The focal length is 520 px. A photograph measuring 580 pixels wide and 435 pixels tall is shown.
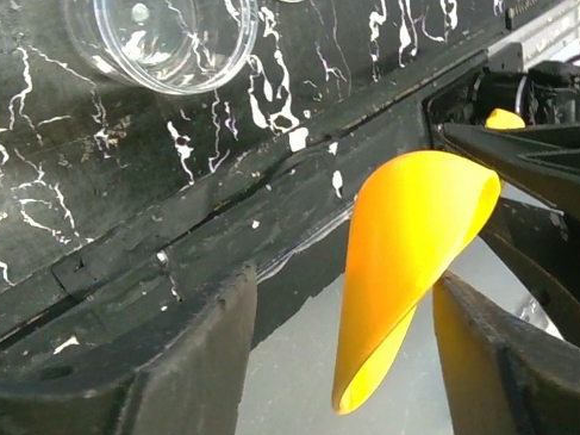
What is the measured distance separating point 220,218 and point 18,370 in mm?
154

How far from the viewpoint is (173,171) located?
1.140 feet

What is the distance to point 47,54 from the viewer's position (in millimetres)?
285

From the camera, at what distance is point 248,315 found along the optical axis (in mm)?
142

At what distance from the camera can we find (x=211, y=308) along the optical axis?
0.108 m

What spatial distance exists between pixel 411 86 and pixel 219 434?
434 millimetres

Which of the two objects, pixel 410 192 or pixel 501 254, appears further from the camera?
pixel 501 254

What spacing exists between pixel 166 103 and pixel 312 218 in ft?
0.534

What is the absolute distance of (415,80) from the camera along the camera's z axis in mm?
488

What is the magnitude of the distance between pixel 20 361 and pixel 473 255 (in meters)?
0.497

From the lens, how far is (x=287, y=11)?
37.5cm

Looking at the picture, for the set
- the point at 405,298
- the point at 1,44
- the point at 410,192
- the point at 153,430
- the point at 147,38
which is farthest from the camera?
the point at 147,38

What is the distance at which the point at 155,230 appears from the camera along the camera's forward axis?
0.355m

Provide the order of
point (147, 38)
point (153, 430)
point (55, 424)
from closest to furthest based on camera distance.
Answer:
point (55, 424) < point (153, 430) < point (147, 38)

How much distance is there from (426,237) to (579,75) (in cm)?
40.4

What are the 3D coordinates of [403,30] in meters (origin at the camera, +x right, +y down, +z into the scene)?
(0.104, -0.172, 0.461)

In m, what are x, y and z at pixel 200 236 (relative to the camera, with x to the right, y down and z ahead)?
(-0.062, 0.014, 0.378)

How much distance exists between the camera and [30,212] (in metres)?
0.298

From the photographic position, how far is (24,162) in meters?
0.290

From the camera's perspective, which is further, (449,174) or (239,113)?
(239,113)

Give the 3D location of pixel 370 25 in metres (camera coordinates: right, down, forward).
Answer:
(0.070, -0.164, 0.432)

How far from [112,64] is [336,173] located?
208mm

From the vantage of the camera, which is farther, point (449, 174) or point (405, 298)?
point (449, 174)
